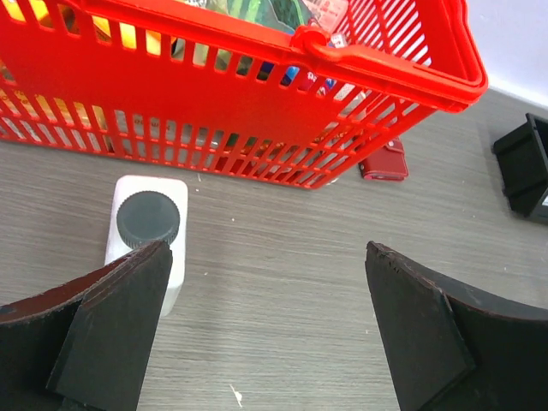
**Question:** Quick one: depth of the surface at x=307, y=251?
A. 19.7cm B. 9.4cm C. 87.7cm D. 41.6cm
**Answer:** D.

**Question:** Quick one: depth of the surface at x=322, y=283?
A. 23.9cm B. 40.5cm
**Answer:** B.

**Question:** Quick one: depth of the surface at x=458, y=267?
A. 23.3cm B. 48.3cm C. 33.5cm D. 16.1cm
**Answer:** B.

